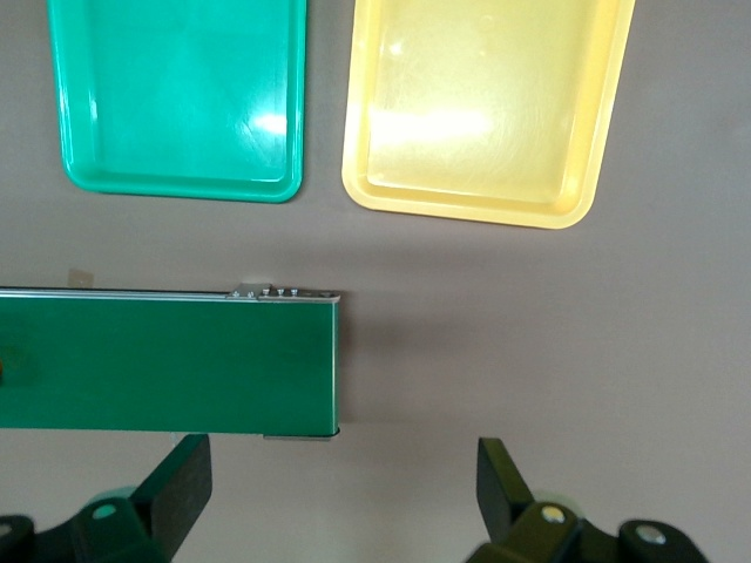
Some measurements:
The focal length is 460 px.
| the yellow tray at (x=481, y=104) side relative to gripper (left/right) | Right. |
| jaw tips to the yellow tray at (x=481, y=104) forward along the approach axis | 34.2 cm. |
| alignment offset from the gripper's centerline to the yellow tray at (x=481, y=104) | Right: 12.3 cm / up: 21.1 cm. |
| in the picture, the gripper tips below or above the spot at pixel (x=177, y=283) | Below. |
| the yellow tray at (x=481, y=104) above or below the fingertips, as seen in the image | Above. |
